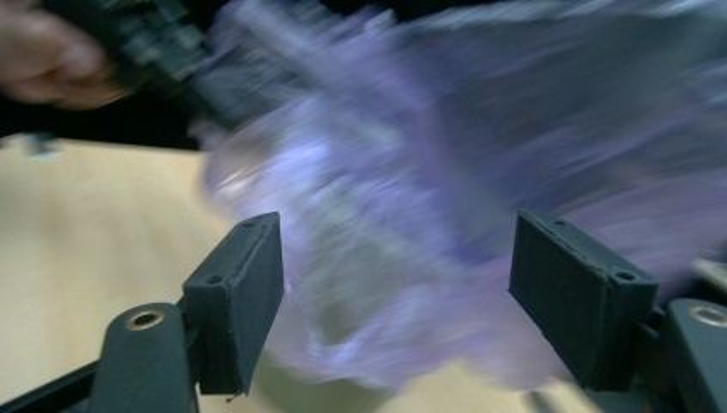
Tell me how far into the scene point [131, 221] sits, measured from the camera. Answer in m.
0.409 m.

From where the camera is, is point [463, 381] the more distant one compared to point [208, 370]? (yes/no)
Yes.

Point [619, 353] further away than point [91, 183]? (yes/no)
No.

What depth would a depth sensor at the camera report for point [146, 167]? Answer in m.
0.503 m.

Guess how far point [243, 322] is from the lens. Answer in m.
0.071 m.

